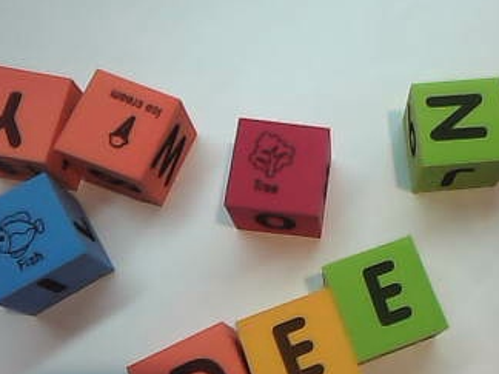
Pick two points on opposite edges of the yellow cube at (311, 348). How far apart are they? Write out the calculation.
Real size ≈ 4.9 cm
Opposite edges: (251, 370), (347, 335)
Apparent size = √((347 − 251)² + (370 − 335)²) = 102 px
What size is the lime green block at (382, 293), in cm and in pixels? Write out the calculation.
Real size ≈ 5.0 cm
Opposite edges: (365, 251), (404, 345)
Apparent size = √((404 − 365)² + (345 − 251)²) = 102 px
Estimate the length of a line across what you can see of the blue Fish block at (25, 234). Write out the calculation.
Real size ≈ 6.6 cm
Opposite edges: (3, 195), (62, 299)
Apparent size = √((62 − 3)² + (299 − 195)²) = 120 px
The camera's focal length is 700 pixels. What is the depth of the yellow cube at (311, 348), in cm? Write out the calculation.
Depth = focal length × real size ÷ apparent size = 700 × 4.9 ÷ 102 = 33.6 cm
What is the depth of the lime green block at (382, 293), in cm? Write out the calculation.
Depth = focal length × real size ÷ apparent size = 700 × 5.0 ÷ 102 = 34.3 cm
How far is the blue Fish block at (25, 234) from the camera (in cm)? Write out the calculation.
Depth = focal length × real size ÷ apparent size = 700 × 6.6 ÷ 120 = 38.5 cm
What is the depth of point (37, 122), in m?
0.375
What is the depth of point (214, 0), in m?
0.458
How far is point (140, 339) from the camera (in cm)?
39.1
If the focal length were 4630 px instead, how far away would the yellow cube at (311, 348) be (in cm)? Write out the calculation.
Depth = focal length × real size ÷ apparent size = 4630 × 4.9 ÷ 102 = 222.4 cm
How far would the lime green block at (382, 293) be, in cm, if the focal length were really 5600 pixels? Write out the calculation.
Depth = focal length × real size ÷ apparent size = 5600 × 5.0 ÷ 102 = 274.5 cm
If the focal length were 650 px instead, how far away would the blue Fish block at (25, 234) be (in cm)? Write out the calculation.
Depth = focal length × real size ÷ apparent size = 650 × 6.6 ÷ 120 = 35.8 cm
